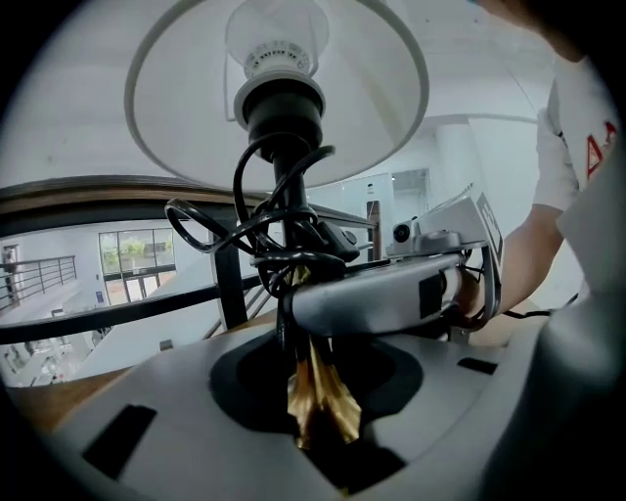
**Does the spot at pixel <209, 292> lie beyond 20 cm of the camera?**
yes

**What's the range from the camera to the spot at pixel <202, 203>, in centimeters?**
Approximately 25.0 cm.

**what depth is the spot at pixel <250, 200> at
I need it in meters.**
0.341 m or so.

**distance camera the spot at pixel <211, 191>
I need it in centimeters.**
I'd say 26.1 cm.

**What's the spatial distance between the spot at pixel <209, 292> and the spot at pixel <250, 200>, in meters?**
~0.236 m

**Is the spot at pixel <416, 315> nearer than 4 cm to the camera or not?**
no

